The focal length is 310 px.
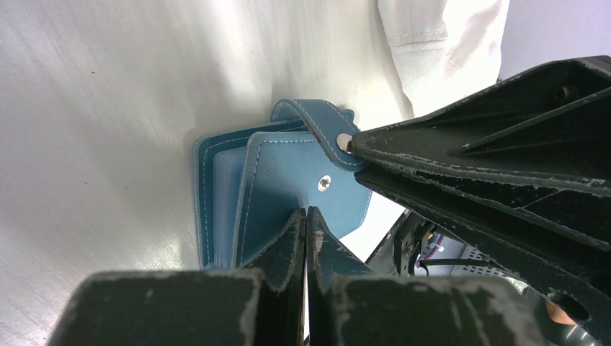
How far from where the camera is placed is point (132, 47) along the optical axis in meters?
0.091

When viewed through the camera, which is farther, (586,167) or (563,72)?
(563,72)

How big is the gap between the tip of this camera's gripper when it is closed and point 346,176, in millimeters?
30

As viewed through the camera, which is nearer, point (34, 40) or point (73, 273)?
point (34, 40)

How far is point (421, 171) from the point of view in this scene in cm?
10.4

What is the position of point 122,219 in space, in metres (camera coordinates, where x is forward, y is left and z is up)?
(0.103, 0.063, -0.015)

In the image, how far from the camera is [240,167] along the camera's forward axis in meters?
0.114

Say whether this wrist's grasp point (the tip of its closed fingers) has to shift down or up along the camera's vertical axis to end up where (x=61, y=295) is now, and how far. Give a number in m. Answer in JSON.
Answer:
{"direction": "down", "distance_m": 0.019}

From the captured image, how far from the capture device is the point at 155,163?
0.351ft

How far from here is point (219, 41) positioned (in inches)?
4.41

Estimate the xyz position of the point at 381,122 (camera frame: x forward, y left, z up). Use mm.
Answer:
(227, -52, 37)

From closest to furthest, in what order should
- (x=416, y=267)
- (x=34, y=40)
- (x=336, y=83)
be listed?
(x=34, y=40) → (x=336, y=83) → (x=416, y=267)

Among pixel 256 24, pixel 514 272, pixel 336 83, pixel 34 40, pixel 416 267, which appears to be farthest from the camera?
pixel 416 267

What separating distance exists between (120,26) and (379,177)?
0.315 feet

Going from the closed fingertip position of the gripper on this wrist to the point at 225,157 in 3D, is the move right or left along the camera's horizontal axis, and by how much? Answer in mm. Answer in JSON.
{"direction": "left", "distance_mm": 29}

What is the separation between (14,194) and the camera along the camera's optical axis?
8.0 centimetres

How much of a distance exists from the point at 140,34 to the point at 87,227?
0.201 feet

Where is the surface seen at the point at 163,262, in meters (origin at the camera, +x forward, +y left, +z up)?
(0.120, 0.057, -0.034)

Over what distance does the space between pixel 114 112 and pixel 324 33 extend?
10.3 centimetres

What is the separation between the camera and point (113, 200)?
100mm

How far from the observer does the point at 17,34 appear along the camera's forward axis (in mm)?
73

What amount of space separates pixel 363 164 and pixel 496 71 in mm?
200

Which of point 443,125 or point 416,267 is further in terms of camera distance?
point 416,267

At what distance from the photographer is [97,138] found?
0.299 ft

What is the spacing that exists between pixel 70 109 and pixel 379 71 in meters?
0.170

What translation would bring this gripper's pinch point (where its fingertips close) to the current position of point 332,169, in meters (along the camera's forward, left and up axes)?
(0.002, -0.013, 0.021)

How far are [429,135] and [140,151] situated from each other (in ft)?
0.325
